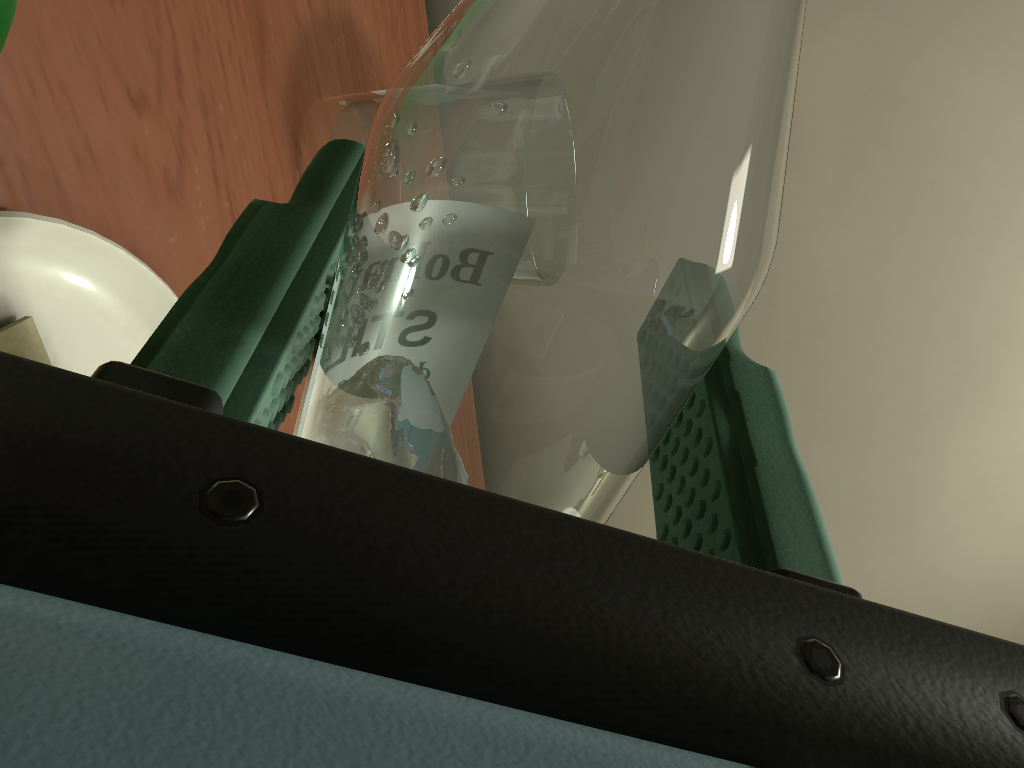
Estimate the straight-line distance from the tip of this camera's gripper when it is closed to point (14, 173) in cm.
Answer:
12.5

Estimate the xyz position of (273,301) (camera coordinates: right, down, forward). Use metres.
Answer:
(-0.030, -0.010, 0.098)

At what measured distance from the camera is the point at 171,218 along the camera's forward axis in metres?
0.23

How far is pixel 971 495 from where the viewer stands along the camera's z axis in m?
0.46

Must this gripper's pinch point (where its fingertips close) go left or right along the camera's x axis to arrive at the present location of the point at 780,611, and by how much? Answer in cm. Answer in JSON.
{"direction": "right", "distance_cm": 2.3}

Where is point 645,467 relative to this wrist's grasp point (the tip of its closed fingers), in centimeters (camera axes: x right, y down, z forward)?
(8.7, 8.1, 36.5)

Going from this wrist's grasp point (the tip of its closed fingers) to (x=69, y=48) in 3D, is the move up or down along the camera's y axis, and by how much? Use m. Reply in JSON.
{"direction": "up", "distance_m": 0.058}

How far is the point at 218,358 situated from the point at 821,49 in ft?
1.23

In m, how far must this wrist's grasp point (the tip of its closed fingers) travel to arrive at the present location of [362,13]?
0.24

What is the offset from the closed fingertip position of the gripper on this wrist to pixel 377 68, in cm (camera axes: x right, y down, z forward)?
(-6.2, -11.6, 20.2)

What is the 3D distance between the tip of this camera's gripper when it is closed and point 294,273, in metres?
0.06

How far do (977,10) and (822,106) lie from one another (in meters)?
0.07

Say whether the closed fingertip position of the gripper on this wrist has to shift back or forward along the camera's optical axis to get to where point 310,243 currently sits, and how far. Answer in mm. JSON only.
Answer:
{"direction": "back", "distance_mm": 41}

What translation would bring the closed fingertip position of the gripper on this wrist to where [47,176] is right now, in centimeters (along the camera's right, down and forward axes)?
(-11.6, -2.5, 4.2)

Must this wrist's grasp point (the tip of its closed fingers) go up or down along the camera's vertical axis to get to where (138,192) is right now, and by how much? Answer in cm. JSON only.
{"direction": "up", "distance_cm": 2.8}

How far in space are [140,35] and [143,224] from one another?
5.2cm

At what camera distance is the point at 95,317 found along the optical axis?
0.670 feet

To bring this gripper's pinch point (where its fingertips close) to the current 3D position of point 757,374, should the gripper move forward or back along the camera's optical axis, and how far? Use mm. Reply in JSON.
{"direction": "back", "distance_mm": 27}

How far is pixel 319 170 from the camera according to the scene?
12.6 cm

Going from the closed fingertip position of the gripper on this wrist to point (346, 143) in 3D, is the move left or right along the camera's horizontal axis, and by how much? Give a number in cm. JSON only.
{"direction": "left", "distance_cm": 3.0}
